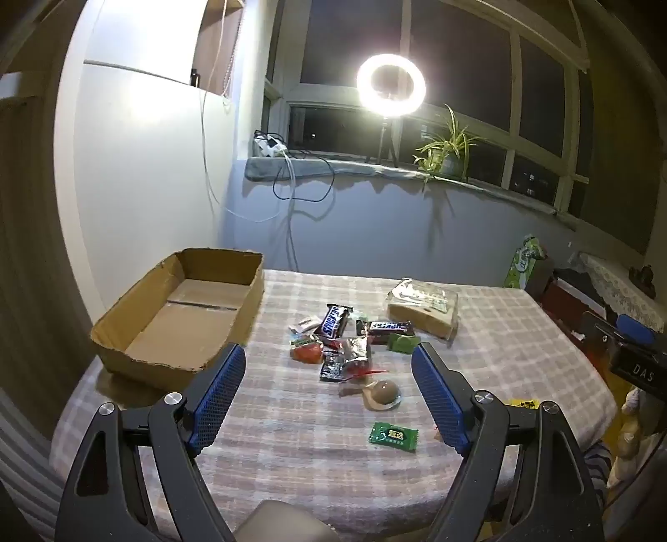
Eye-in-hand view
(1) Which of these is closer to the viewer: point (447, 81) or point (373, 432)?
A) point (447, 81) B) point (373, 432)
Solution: B)
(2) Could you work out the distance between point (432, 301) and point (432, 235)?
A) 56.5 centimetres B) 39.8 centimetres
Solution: A)
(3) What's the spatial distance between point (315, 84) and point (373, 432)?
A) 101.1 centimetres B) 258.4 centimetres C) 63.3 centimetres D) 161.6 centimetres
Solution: D)
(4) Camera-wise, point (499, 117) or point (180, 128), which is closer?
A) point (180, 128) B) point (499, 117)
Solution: A)
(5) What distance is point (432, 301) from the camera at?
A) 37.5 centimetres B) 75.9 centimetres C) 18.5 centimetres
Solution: A)
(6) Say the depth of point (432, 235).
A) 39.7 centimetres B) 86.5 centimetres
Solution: B)
